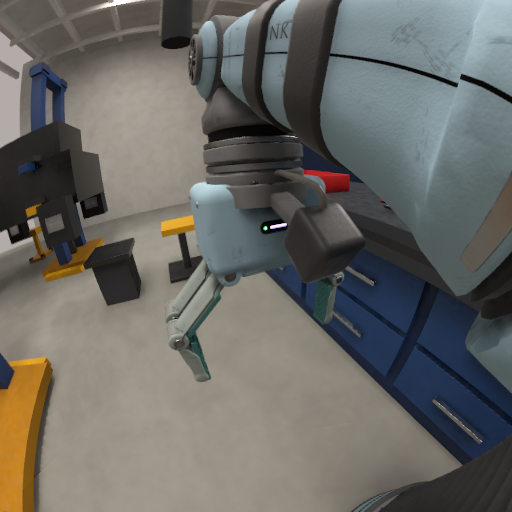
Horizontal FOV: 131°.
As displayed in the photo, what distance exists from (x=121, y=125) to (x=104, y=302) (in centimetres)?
540.4

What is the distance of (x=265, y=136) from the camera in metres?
0.10

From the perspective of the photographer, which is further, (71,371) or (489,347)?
(71,371)

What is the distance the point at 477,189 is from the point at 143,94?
709.8 centimetres

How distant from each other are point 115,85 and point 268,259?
7294 millimetres

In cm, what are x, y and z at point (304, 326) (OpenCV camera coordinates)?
(33.5, 48.7, 147.0)

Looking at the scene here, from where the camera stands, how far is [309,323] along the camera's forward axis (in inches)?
58.75

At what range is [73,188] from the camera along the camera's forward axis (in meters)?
2.02

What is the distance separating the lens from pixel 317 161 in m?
2.22

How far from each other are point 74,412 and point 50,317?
135.1 cm

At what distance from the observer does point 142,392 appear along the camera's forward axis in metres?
1.00

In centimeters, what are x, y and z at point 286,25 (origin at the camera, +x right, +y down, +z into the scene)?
(0.8, -6.2, 3.7)

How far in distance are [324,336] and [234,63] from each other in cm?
150.0

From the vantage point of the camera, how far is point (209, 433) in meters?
0.81

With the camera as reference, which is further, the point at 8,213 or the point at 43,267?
the point at 43,267

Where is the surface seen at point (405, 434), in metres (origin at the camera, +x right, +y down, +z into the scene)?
(0.707, 0.844, 0.645)

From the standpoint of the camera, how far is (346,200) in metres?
1.07

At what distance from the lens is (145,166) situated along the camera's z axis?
17.706 ft

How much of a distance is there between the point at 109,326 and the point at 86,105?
638.2 centimetres

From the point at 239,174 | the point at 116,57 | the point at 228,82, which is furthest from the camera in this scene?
the point at 116,57

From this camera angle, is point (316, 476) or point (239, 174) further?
point (316, 476)

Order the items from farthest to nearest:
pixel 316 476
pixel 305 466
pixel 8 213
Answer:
pixel 8 213
pixel 305 466
pixel 316 476

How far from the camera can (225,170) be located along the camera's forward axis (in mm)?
114
